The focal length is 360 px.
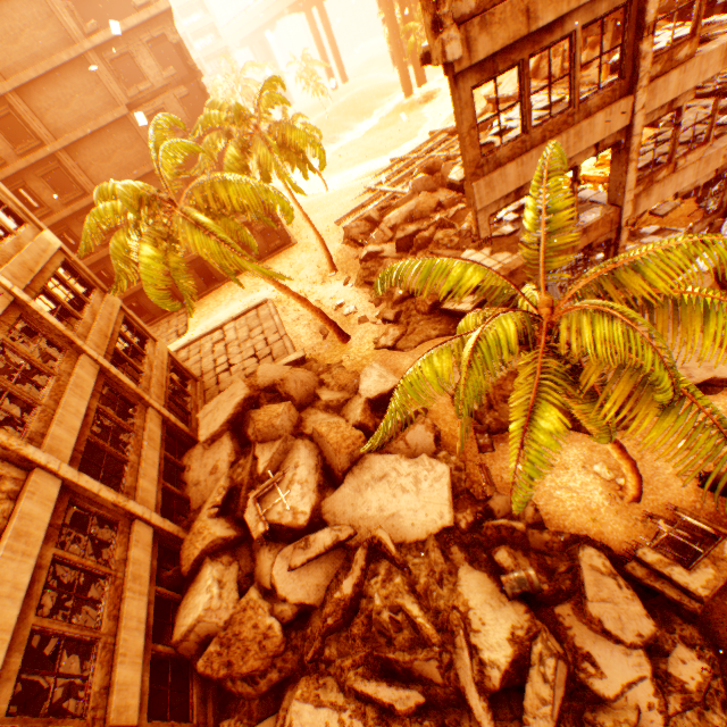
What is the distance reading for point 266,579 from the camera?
32.8ft

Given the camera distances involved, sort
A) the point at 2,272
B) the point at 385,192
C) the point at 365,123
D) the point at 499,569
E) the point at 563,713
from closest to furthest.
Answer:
the point at 563,713
the point at 499,569
the point at 2,272
the point at 385,192
the point at 365,123

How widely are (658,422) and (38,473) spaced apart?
12.0m

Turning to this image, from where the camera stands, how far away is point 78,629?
741 cm

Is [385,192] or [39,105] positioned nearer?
[39,105]

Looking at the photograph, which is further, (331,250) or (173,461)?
(331,250)

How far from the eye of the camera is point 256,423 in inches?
500

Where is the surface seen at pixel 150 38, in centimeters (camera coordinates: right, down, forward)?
(-1253, -1915, 2139)

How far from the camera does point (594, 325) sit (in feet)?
14.8

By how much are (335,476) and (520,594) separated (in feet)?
19.5

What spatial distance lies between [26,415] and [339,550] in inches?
379

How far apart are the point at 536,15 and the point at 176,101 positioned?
24.3 meters

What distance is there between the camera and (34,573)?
23.7 ft

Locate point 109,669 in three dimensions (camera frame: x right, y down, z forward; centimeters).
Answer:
(-527, 635, 754)

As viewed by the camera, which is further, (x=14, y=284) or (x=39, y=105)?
(x=39, y=105)

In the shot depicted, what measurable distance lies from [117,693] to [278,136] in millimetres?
22718

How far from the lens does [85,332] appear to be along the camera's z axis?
513 inches

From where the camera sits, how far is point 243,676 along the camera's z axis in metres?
9.04

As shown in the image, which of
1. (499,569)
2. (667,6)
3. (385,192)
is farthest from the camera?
(385,192)

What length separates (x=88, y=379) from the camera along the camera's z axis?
37.9 feet

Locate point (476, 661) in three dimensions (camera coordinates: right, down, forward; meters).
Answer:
(2.35, 6.21, 7.57)

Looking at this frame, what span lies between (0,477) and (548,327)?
444 inches

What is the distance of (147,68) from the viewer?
72.5 feet
